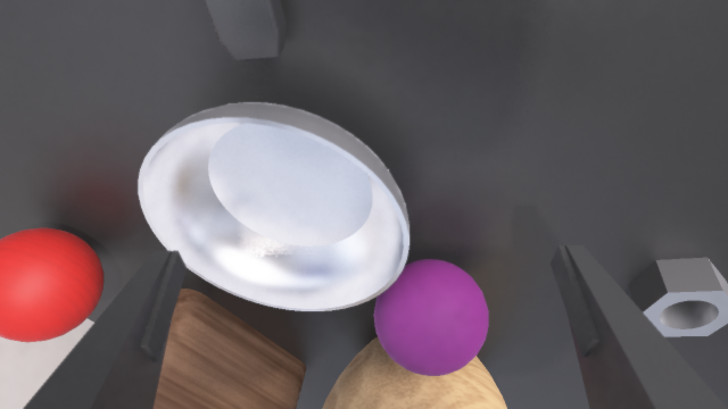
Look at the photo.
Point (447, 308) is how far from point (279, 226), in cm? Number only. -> 6.4
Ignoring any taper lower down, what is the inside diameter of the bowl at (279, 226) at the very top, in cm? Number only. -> 7.8
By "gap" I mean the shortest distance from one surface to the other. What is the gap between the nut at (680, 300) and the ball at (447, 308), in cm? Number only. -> 4.9
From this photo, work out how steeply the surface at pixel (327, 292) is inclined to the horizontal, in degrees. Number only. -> 76
